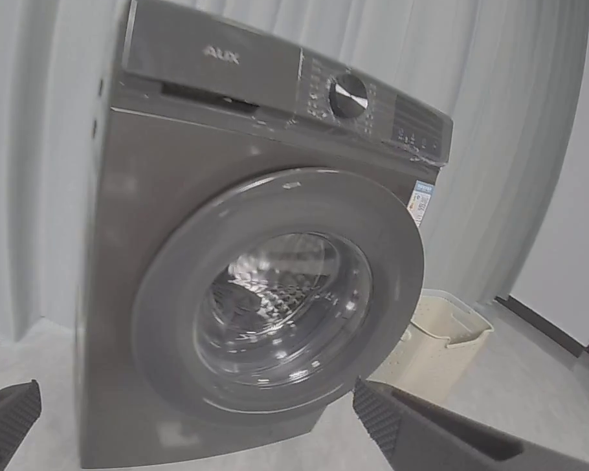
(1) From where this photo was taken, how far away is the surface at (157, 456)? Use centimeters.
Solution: Around 59.6 centimeters
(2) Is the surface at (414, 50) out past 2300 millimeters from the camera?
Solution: No
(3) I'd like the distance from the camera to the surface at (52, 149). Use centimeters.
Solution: Around 63.9 centimeters
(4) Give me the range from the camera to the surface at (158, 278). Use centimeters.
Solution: Around 38.8 centimeters
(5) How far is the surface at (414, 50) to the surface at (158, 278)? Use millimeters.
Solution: Around 1148 millimeters
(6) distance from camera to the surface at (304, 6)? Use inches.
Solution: Around 33.0 inches
